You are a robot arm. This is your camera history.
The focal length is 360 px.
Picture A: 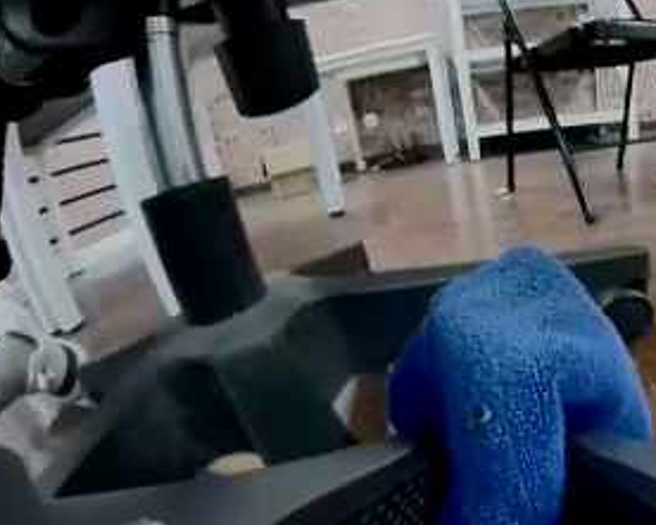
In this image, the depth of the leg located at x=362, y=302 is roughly 21.8 centimetres.
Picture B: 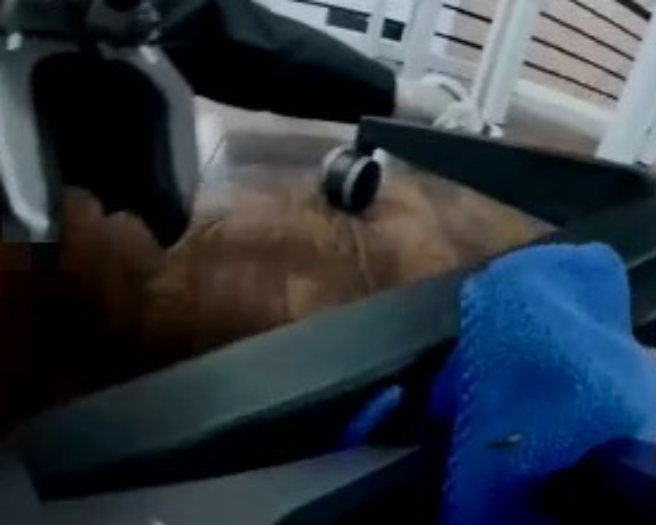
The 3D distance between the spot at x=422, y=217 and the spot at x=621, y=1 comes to 299.9 centimetres.
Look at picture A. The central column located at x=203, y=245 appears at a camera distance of 19.5 centimetres.
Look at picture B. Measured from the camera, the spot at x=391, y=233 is 37.9 centimetres away.
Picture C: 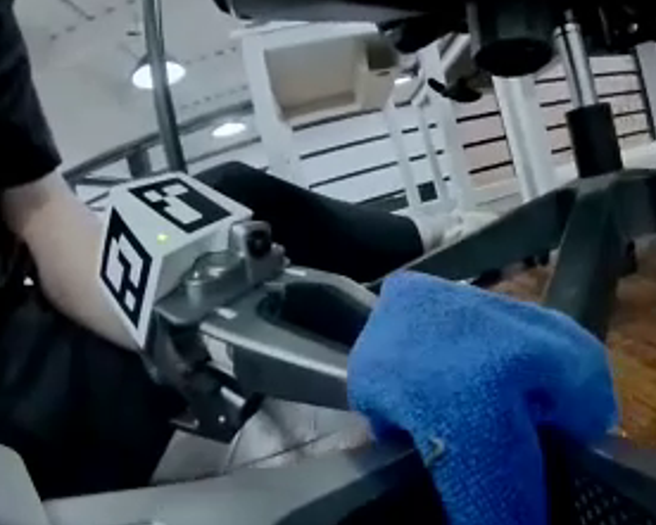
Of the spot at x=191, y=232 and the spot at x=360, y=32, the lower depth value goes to the spot at x=191, y=232.
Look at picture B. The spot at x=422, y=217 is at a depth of 41.5 centimetres.
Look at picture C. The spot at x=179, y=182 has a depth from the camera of 30.3 centimetres.
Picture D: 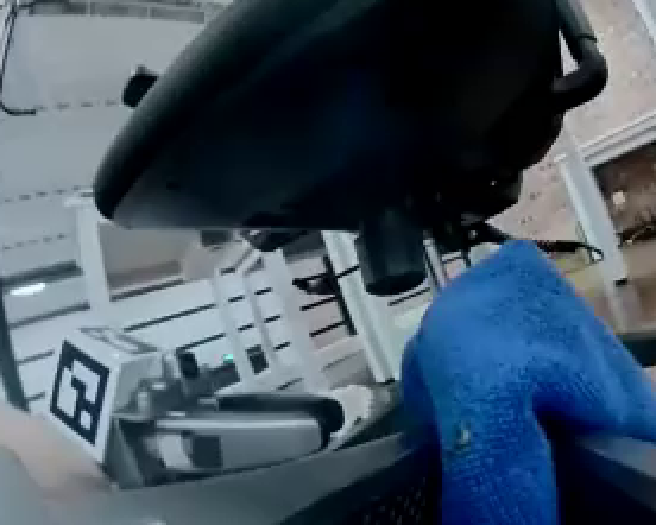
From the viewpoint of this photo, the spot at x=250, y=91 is 24.2 centimetres away.
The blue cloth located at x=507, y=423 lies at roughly 7.5 centimetres from the camera.
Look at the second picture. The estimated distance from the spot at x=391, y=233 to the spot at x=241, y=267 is 15.1 centimetres.
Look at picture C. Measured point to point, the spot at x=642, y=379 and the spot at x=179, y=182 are 41.5 centimetres apart.
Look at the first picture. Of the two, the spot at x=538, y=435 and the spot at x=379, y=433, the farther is the spot at x=379, y=433.
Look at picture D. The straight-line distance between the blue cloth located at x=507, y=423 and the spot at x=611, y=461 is 2.7 centimetres.
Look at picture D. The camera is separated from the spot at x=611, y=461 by 5.8 centimetres.
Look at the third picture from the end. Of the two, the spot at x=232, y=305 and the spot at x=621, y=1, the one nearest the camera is the spot at x=232, y=305.
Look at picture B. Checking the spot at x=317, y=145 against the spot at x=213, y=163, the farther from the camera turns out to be the spot at x=317, y=145.
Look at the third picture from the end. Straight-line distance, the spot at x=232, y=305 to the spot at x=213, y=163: 26.1 centimetres.
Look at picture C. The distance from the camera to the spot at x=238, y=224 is 24.9 centimetres.
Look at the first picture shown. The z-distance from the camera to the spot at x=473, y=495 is 7.6 centimetres.
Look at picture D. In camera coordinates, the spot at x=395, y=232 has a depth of 37.8 centimetres.
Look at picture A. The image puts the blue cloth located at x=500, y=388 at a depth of 7.9 centimetres.
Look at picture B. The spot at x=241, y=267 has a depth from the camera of 32.0 centimetres.
